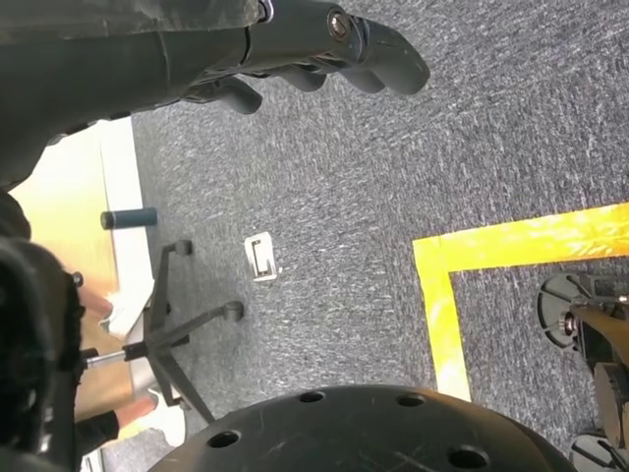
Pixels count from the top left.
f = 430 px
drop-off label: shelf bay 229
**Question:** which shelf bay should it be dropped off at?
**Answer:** bay 229

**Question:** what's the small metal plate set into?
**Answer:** the carpeted floor

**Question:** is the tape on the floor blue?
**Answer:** no, the tape on the floor is yellow.

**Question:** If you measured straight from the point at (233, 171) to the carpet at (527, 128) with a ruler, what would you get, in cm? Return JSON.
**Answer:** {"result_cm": 72.0}

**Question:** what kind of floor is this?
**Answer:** grey carpet

